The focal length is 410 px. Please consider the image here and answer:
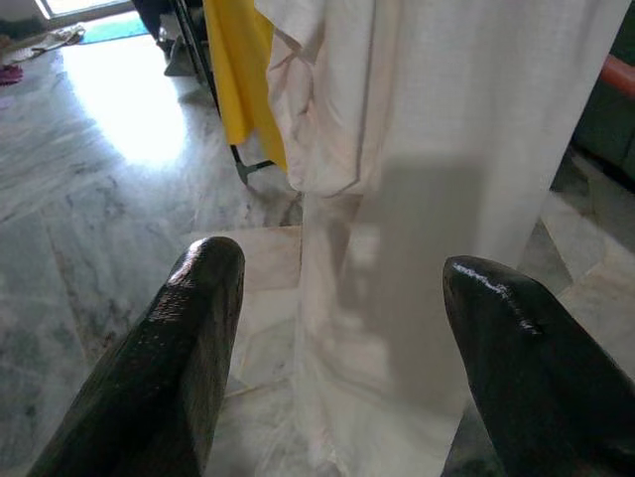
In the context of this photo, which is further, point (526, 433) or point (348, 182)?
point (348, 182)

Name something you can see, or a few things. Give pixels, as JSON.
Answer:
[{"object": "white shirt", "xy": [438, 178]}]

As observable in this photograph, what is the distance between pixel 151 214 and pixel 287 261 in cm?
44.2

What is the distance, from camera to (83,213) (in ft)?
3.78

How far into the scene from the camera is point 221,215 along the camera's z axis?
1.10 metres

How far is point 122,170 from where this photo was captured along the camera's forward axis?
4.191ft

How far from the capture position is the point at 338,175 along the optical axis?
0.753 ft

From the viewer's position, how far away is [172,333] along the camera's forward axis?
6.1 centimetres

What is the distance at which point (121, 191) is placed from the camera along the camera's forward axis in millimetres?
1204

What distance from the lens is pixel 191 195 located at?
1165 millimetres

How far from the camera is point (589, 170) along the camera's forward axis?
1.08 metres

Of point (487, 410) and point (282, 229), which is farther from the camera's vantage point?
point (282, 229)

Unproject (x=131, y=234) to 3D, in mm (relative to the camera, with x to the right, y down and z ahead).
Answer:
(-507, -13, 1077)

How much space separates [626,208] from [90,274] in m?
1.35

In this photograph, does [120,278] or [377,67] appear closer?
[377,67]

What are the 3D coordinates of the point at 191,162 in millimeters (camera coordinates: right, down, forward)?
(-405, -243, 1273)

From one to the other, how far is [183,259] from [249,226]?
0.99m

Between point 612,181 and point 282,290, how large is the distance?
3.003ft
